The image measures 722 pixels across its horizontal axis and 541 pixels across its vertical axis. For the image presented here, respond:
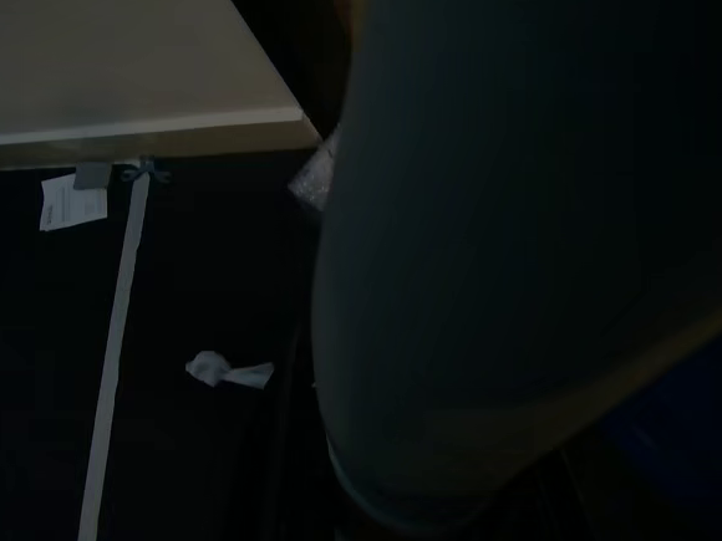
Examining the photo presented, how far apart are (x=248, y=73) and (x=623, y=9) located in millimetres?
562

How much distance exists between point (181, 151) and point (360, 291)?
2.608ft

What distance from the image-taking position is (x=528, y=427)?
0.072 meters

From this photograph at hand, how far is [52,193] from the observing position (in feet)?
2.798

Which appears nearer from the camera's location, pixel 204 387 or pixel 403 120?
pixel 403 120

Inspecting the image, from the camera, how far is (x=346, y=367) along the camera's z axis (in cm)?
6.9

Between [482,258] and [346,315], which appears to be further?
[482,258]

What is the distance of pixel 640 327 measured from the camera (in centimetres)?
9.0

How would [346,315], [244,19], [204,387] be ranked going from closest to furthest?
[346,315] → [244,19] → [204,387]

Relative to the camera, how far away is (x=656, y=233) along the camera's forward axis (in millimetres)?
81

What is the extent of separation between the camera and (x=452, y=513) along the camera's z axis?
76mm

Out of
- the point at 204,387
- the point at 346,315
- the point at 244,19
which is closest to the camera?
the point at 346,315

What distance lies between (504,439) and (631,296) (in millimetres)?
35

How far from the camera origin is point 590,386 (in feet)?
0.231

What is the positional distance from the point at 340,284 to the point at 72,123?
2.748 ft

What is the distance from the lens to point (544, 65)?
3.05 inches

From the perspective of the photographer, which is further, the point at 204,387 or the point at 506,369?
the point at 204,387

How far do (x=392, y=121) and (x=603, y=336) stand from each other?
54 millimetres

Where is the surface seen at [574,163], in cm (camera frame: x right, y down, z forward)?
(3.4, -1.7, 8.0)

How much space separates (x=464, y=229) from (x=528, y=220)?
0.011 metres

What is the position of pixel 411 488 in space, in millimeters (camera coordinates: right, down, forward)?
(7, 32, 75)

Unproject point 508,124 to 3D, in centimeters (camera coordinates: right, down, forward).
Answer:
(2.4, -2.4, 8.1)

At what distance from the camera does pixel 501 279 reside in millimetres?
89
